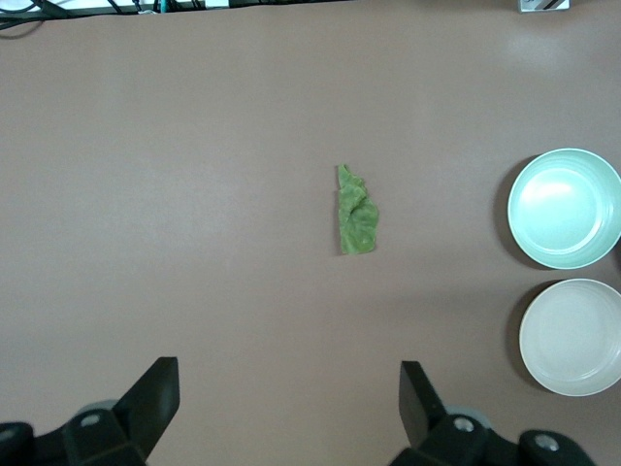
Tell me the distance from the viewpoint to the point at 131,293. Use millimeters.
631 millimeters.
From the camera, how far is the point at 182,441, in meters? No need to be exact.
0.64 meters.
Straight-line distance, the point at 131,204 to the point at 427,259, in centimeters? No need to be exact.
51 centimeters.
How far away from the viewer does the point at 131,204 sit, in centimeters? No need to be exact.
63 centimeters.
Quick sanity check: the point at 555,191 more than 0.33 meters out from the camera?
Yes.
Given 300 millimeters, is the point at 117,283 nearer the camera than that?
No.
